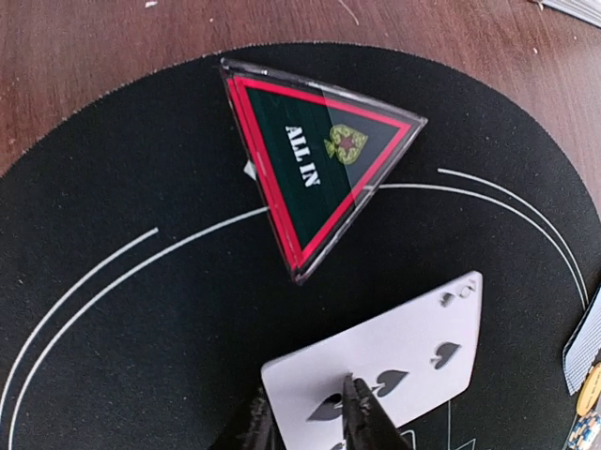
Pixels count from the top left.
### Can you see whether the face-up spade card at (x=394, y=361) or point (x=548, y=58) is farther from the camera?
Point (x=548, y=58)

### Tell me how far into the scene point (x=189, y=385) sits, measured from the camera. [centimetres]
Approximately 8.9cm

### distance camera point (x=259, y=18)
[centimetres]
Approximately 9.5cm

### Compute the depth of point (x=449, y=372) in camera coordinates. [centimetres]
Approximately 11.1cm

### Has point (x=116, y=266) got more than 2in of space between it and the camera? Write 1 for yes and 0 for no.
1

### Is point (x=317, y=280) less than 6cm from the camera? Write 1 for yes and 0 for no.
0

